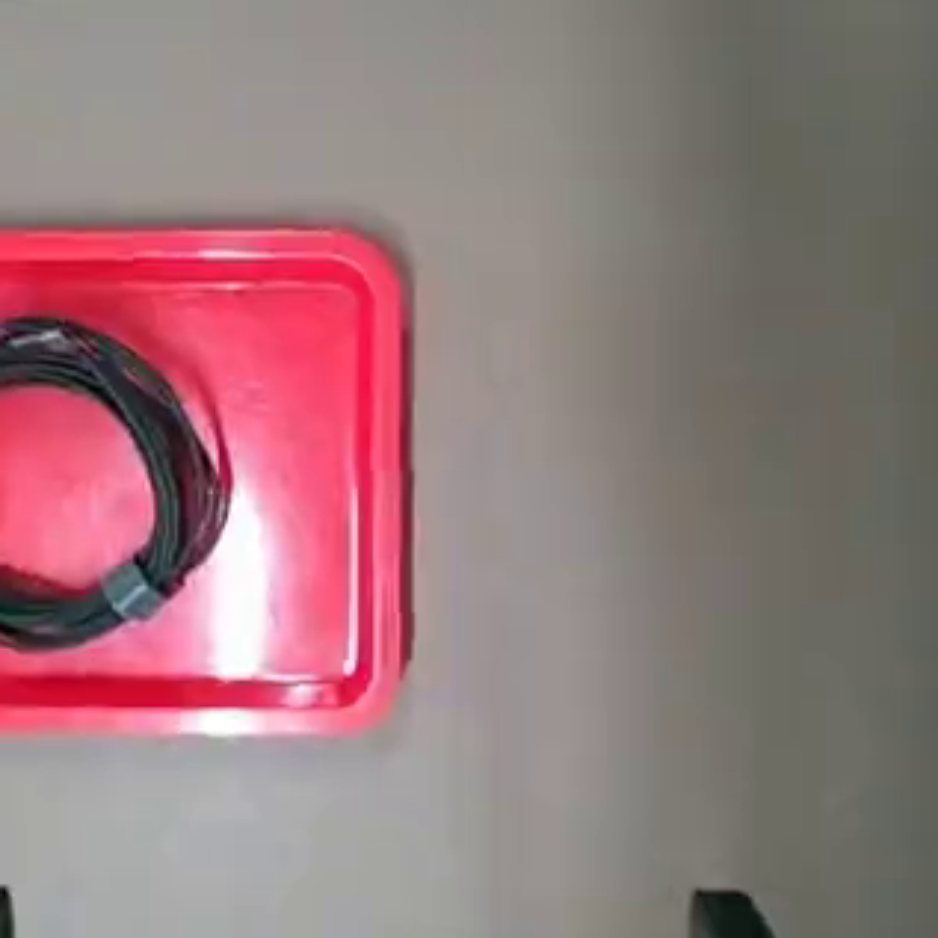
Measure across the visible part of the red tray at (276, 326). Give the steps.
True span ≈ 26.1 cm
Opposite edges: (88, 235), (88, 726)
Span in the image = 726 − 235 = 491 px
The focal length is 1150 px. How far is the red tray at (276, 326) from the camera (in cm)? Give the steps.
Depth = focal length × true span / span in the image = 1150 × 26.1 / 491 = 61.1 cm
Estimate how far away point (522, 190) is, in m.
0.609
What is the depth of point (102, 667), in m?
0.644
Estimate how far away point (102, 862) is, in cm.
65.6
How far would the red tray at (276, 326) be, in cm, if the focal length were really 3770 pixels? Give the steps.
Depth = focal length × true span / span in the image = 3770 × 26.1 / 491 = 200.4 cm
